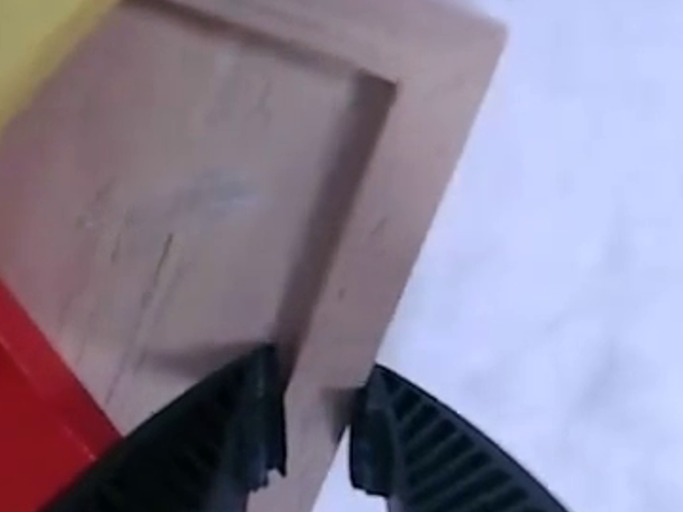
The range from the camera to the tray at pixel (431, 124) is 11cm.
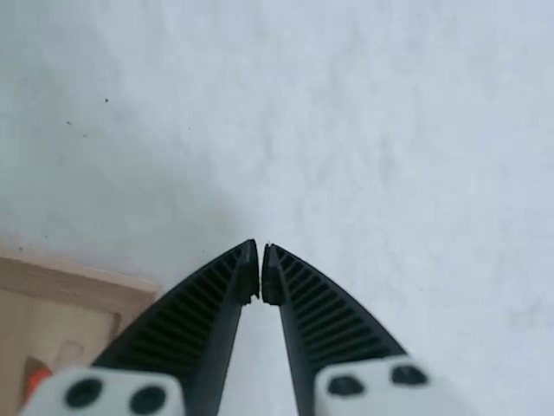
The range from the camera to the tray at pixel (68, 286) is 13cm.
